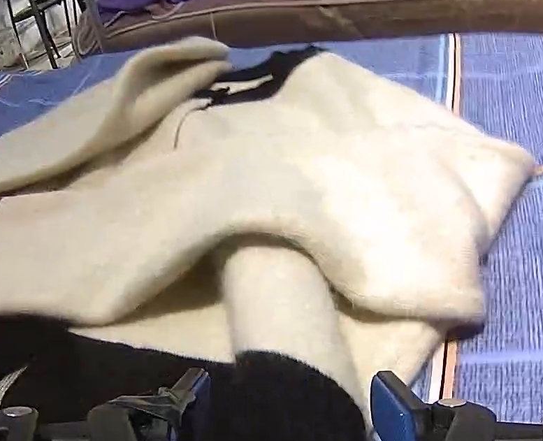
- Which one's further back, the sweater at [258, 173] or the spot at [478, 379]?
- The sweater at [258, 173], it's more distant.
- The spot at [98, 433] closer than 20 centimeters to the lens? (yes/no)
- yes
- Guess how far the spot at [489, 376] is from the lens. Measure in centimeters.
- The camera is 21.6 centimeters from the spot at [489, 376].
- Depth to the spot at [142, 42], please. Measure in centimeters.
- Approximately 98.0 centimeters.
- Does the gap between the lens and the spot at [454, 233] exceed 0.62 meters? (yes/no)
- no
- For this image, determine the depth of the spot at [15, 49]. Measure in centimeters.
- It's 347.8 centimeters away.
